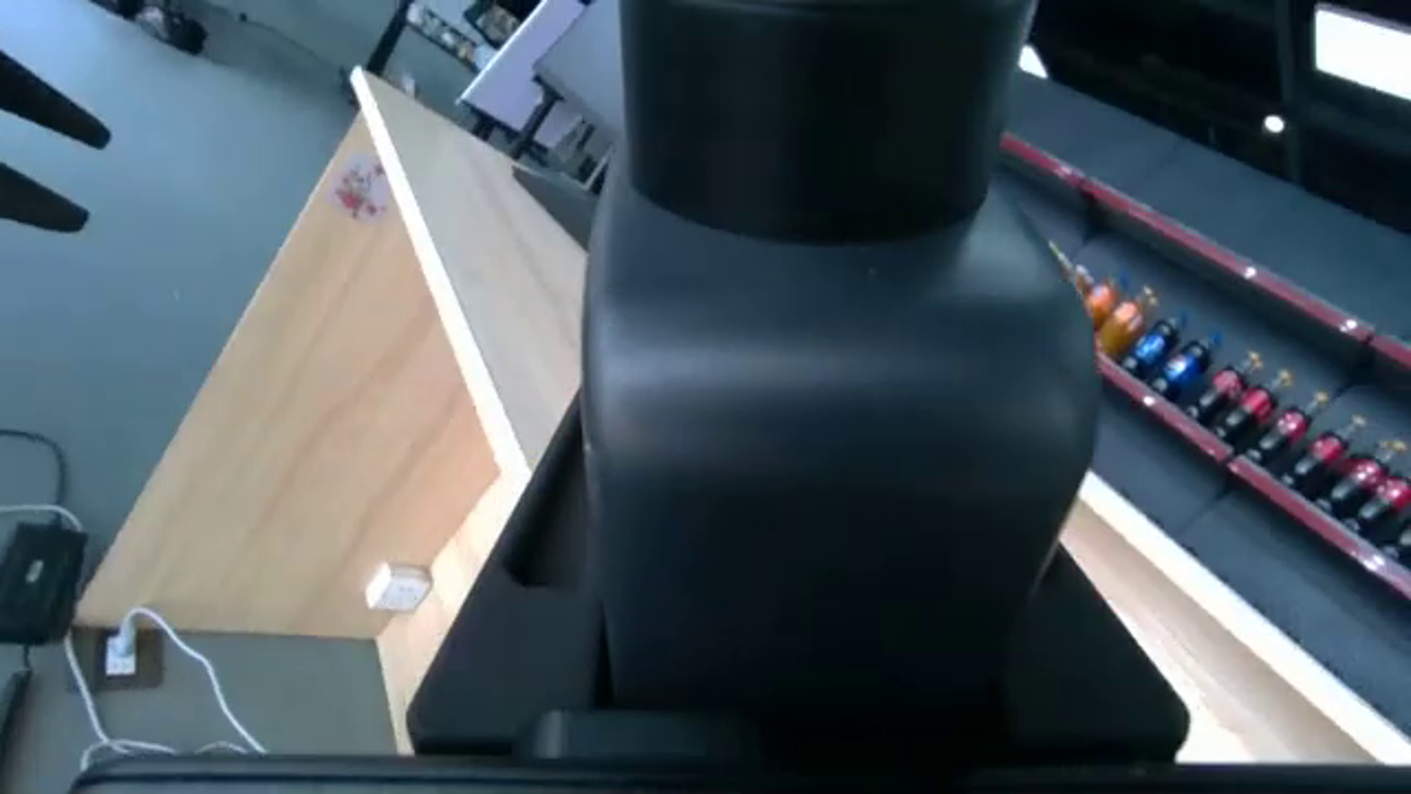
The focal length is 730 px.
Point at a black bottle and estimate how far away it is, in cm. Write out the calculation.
Location: (1231, 378)
Edges: (1194, 418), (1256, 356)
Span in pixels = √((1256 − 1194)² + (418 − 356)²) = 88 px
True span ≈ 24.8 cm
Depth = focal length × true span / span in pixels = 730 × 24.8 / 88 = 205.7 cm
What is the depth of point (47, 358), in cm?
148.9
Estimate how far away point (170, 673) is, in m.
1.19
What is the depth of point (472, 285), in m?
0.55
